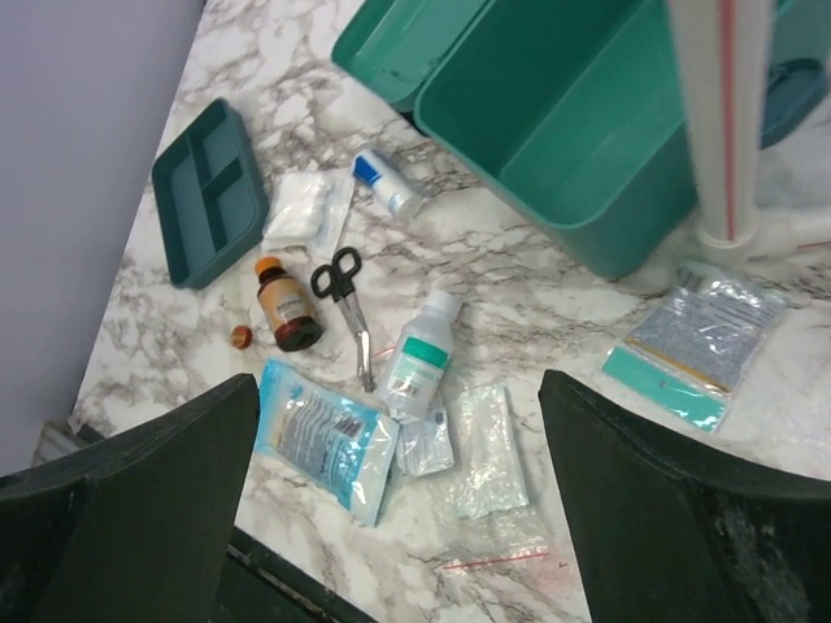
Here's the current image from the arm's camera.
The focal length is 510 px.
### Suppose the image is cut down the middle and the two halves trade places. Would the brown bottle at x=283, y=301 then sit in the left-hand half?
no

### Suppose a sheet of paper hides the photo's right half. Would most of the brown bottle at x=283, y=301 be hidden?
no

